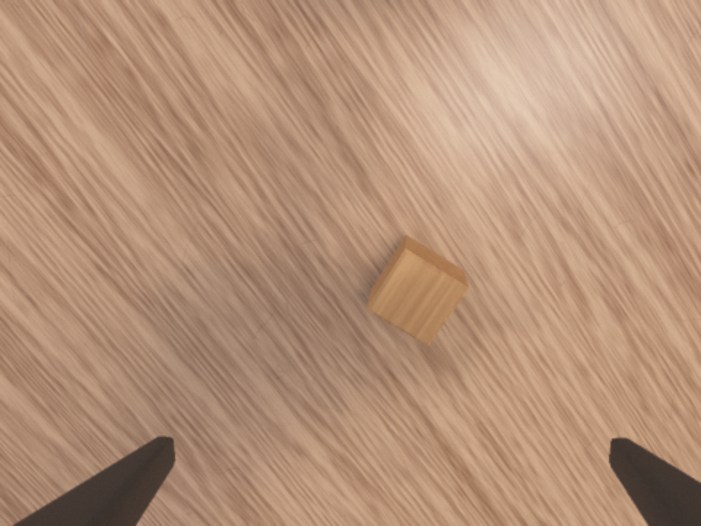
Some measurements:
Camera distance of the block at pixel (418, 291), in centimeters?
approximately 20.0 cm

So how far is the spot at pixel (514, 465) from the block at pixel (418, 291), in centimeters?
approximately 10.9 cm

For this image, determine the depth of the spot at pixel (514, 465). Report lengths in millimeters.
approximately 246 mm

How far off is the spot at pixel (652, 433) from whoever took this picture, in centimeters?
approximately 23.4 cm

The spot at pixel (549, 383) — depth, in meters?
approximately 0.234 m

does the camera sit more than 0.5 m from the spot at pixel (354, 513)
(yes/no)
no

